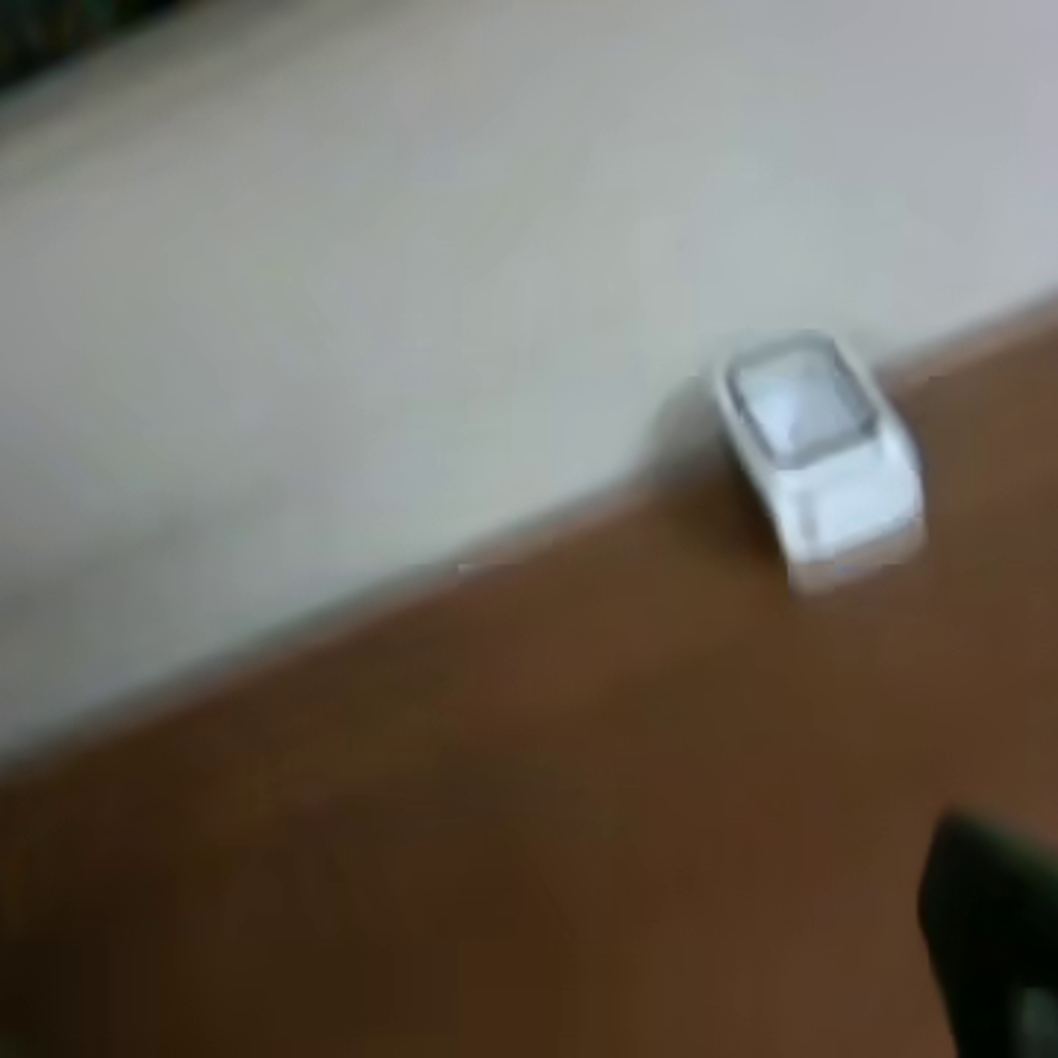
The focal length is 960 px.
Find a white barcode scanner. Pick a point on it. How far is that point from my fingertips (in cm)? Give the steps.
Where the fingertips would meet: at (453, 869), depth ≈ 9.5 cm
White barcode scanner: at (815, 427), depth ≈ 59.4 cm
Ahead = object depth − fingertip depth = 59.4 − 9.5 = 49.9 cm
Right of the fingertips ≈ 22.0 cm
Down from the fingertips ≈ -9.9 cm
Total distance = √(ahead² + right² + down²) = √(49.9² + 22.0² + (-9.9)²) = 55.4 cm
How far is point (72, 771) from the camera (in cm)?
71.1
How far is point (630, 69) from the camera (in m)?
0.528
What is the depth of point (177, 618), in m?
0.707
